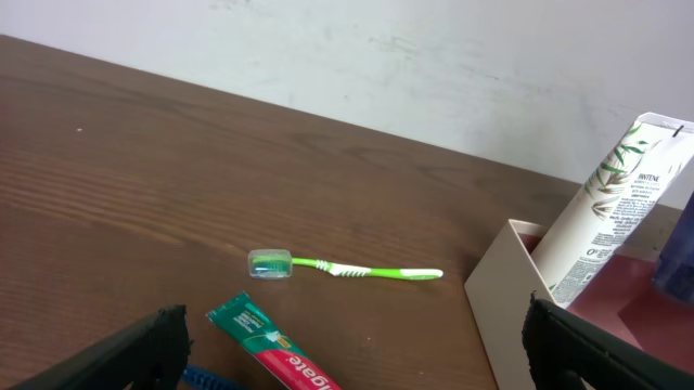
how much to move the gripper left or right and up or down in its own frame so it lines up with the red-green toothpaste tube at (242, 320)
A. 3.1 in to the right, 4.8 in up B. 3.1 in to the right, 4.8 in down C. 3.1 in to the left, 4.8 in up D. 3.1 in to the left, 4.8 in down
D. 3.1 in to the left, 4.8 in down
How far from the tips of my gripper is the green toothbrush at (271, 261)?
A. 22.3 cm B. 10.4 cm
A. 22.3 cm
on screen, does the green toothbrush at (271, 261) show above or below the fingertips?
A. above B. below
A. above
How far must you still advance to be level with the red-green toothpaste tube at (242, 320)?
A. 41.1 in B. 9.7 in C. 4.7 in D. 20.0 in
C. 4.7 in
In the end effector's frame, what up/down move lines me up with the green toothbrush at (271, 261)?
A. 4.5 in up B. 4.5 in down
B. 4.5 in down
